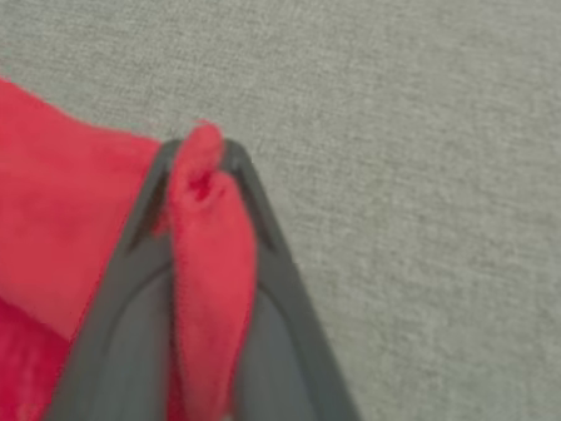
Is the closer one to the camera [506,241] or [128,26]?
[506,241]

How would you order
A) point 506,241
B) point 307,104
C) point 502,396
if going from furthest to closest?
point 307,104
point 506,241
point 502,396

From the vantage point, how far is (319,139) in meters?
0.166

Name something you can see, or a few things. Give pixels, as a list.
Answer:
- red fabric [205, 272]

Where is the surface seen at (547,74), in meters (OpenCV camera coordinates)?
(0.082, -0.042, 0.193)

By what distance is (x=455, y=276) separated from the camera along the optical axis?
147 millimetres

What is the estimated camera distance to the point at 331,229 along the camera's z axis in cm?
15.0

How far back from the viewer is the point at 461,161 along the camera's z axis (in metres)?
0.168

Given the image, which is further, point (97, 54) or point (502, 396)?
point (97, 54)

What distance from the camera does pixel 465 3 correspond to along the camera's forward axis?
0.707 feet

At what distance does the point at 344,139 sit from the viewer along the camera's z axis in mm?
167

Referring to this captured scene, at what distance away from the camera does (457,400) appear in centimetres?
13.1

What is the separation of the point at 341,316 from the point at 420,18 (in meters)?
0.117

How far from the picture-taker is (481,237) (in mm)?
154

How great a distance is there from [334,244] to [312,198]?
0.045 ft

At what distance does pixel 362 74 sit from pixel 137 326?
0.434 feet

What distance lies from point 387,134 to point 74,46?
3.86 inches

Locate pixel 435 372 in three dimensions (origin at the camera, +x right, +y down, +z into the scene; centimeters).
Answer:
(3.1, 3.2, 13.4)
